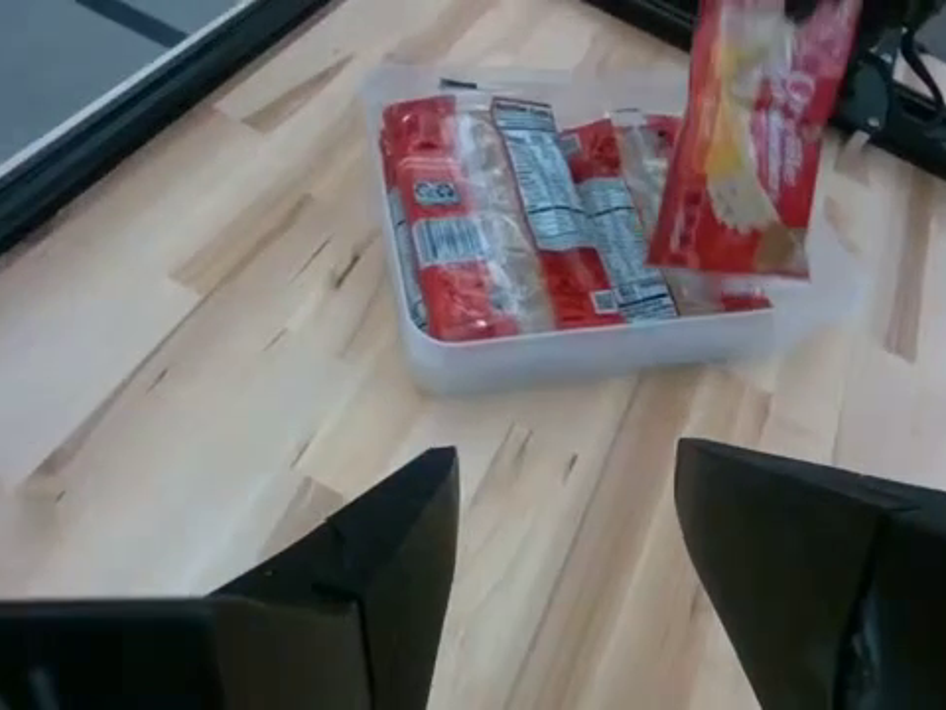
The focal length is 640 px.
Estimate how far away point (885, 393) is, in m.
0.418
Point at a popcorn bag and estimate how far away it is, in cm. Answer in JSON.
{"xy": [765, 62], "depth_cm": 32.2}
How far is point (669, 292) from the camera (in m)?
0.363
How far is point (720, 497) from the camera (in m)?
0.087
